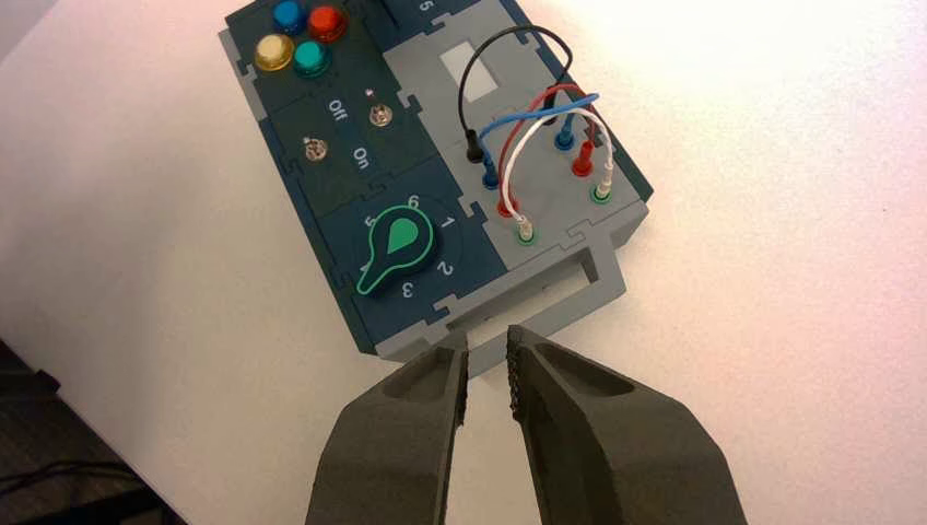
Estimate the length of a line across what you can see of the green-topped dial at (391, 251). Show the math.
Physical span ≈ 3.7 cm
Opposite edges: (374, 221), (401, 269)
Apparent span = √((401 - 374)² + (269 - 221)²) = 55 px
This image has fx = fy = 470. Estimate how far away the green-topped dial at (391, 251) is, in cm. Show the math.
Distance = focal length · physical span / apparent span = 470 · 3.7 / 55 = 31.6 cm
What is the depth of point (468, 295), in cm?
30.1
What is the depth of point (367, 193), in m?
0.33
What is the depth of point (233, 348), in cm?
40.6
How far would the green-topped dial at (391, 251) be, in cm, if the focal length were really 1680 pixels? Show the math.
Distance = focal length · physical span / apparent span = 1680 · 3.7 / 55 = 113.0 cm
